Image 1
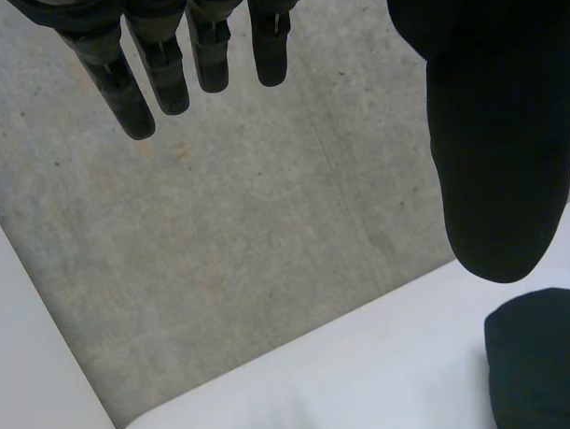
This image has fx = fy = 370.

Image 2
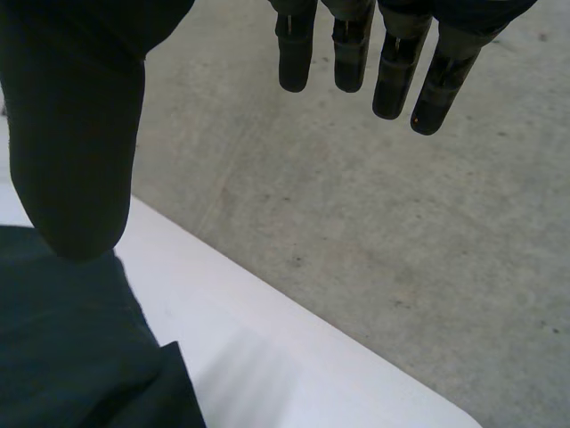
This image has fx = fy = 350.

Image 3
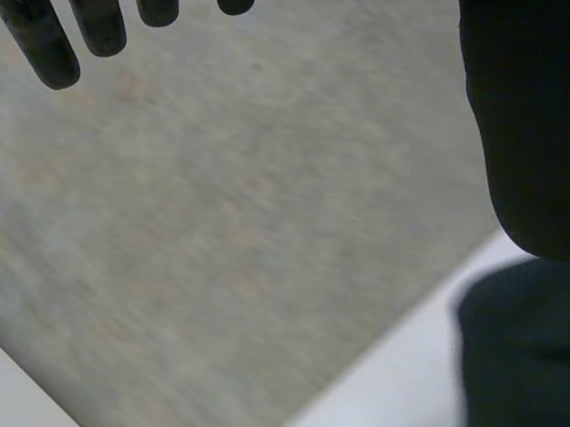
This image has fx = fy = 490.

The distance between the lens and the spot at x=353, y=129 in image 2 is 24.8 inches.
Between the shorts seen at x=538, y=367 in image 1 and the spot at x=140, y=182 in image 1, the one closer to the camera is the shorts seen at x=538, y=367 in image 1.
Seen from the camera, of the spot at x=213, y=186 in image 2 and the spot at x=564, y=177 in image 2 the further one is the spot at x=213, y=186 in image 2.
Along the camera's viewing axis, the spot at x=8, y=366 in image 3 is 21.0 inches out.
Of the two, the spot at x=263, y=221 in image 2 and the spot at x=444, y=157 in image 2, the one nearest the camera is the spot at x=444, y=157 in image 2.
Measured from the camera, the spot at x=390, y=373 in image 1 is 21.0 inches away.
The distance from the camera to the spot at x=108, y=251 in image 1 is 25.0 inches.
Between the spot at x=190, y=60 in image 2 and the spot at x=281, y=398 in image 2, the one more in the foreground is the spot at x=281, y=398 in image 2.
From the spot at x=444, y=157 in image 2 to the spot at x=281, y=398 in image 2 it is 18.3 inches.
